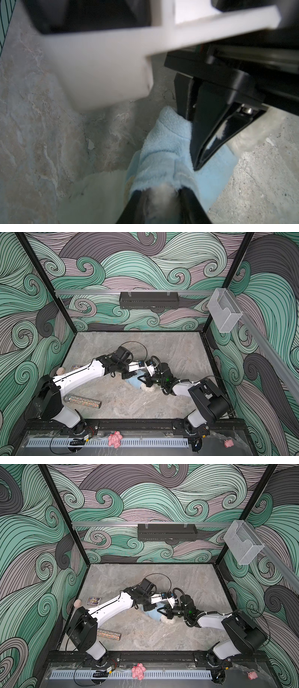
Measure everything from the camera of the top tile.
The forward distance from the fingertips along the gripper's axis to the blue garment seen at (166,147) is 1.8 cm.
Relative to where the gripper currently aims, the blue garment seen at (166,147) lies 0.4 cm right and 2.1 cm up.
